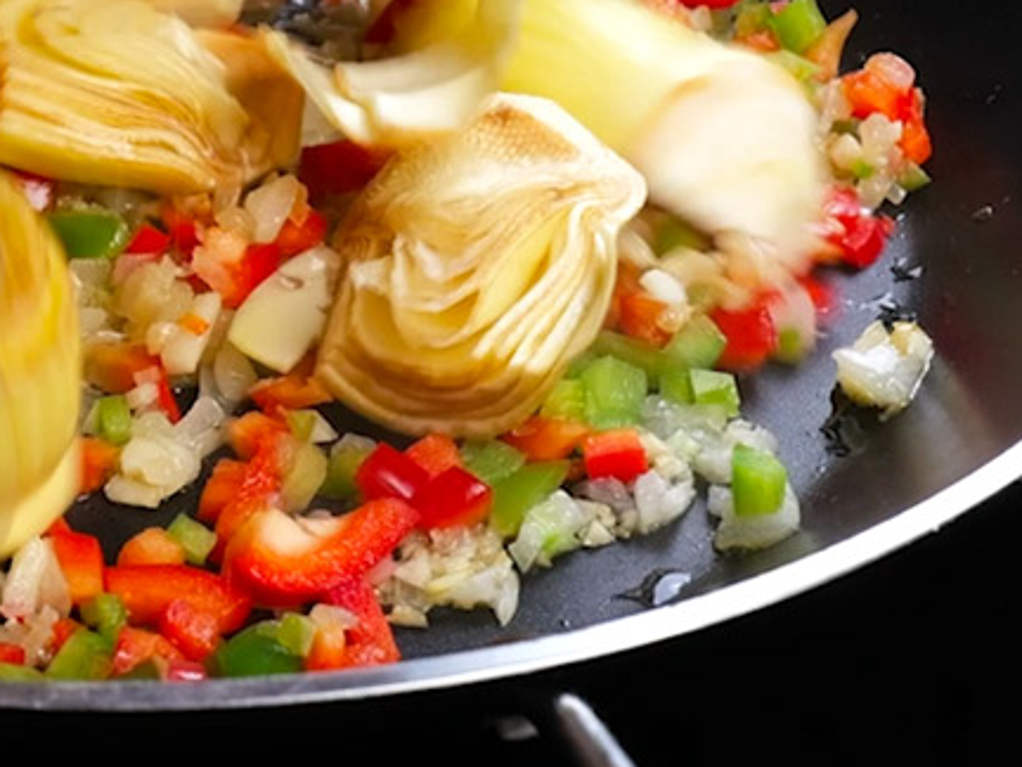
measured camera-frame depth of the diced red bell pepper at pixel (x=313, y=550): 16.9in.
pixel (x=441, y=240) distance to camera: 17.4in.
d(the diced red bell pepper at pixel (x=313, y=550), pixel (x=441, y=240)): 1.4in.
